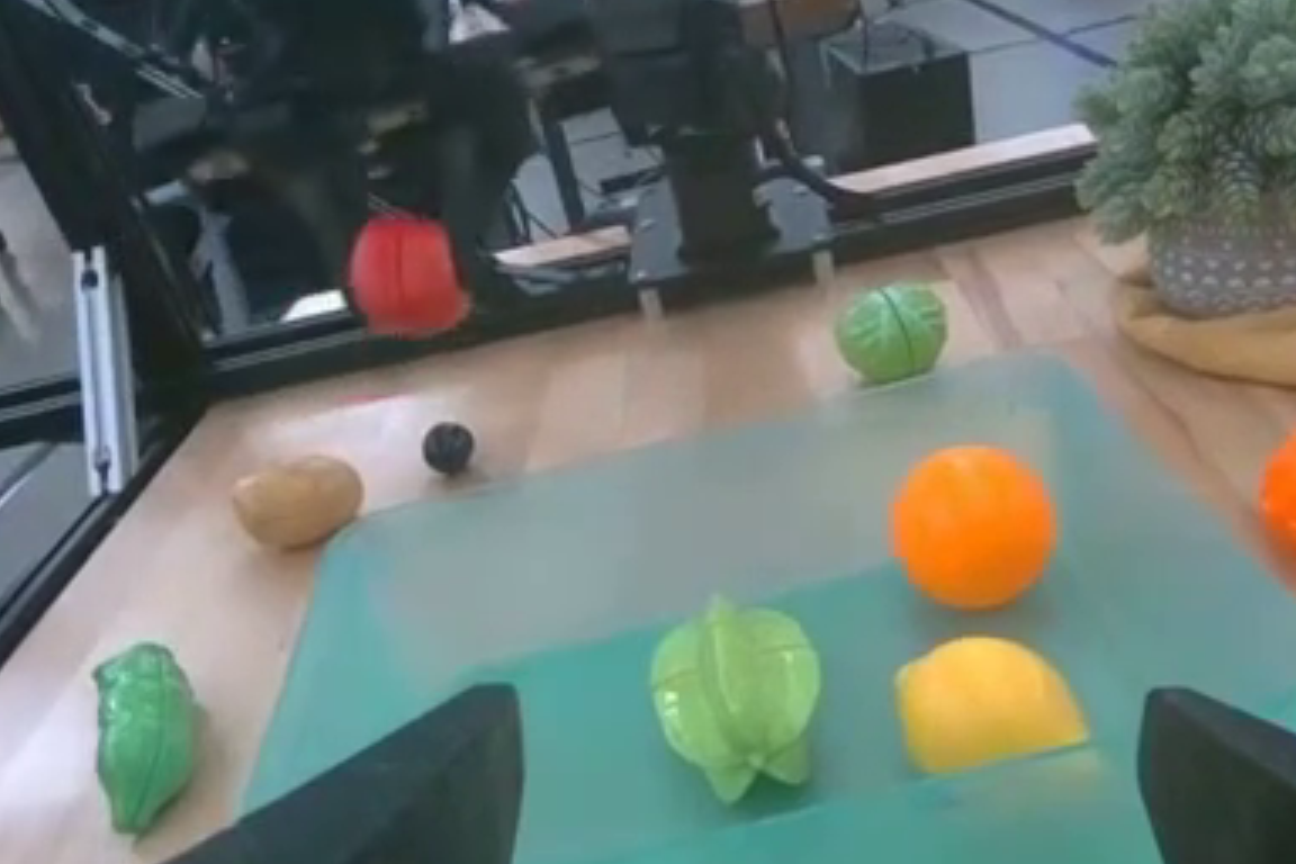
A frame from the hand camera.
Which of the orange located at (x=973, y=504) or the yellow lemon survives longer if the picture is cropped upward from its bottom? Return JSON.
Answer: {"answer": "the orange"}
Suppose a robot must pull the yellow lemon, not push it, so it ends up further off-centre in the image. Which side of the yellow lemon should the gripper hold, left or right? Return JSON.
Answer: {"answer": "right"}
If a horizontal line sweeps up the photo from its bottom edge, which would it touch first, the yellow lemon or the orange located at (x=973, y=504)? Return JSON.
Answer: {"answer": "the yellow lemon"}
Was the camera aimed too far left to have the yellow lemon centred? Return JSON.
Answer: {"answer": "yes"}
